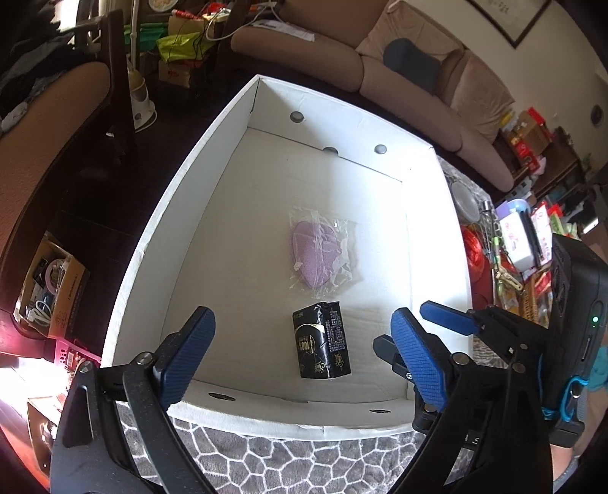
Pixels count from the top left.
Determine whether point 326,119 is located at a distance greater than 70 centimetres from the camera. no
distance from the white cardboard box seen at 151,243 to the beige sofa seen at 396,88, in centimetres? approx. 115.2 centimetres
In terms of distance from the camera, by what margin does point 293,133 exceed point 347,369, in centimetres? approx. 16.8 centimetres
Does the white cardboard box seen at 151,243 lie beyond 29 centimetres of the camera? no
